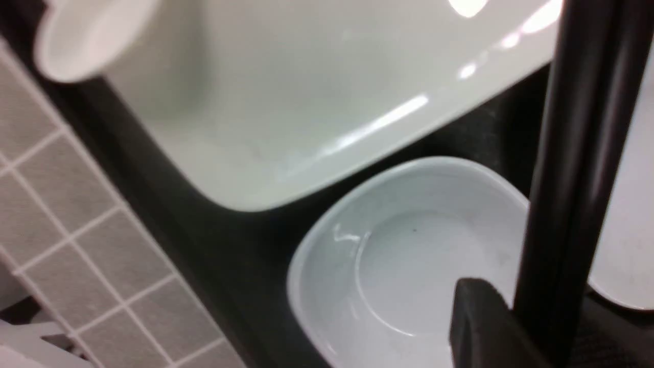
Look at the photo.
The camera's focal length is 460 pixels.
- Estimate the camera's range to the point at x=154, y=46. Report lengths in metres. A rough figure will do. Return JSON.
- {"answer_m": 0.22}
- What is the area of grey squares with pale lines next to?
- It is next to the dark surface that the white dishes are on.
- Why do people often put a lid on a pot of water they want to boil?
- To heat it faster
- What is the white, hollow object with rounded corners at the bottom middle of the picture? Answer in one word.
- Bowl
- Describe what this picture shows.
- Several pieces of white tableware sit on a dark surface beside grey tiles, with black gripper parts in the foreground.
